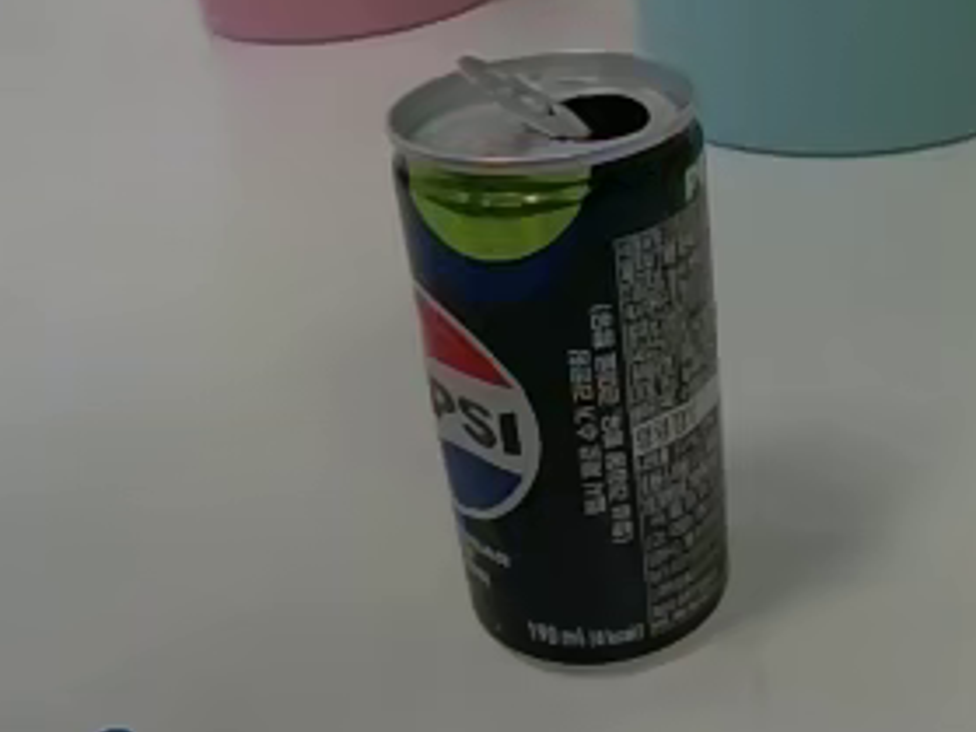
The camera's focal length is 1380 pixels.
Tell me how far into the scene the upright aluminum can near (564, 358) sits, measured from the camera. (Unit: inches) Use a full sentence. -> In camera coordinates, the upright aluminum can near (564, 358) has a depth of 8.9 inches.
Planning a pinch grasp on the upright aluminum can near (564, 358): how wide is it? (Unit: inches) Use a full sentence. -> Width-wise, the upright aluminum can near (564, 358) comes in at 2.0 inches.
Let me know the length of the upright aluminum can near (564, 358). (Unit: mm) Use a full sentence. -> The span of the upright aluminum can near (564, 358) along its longest direction is 113 millimeters.
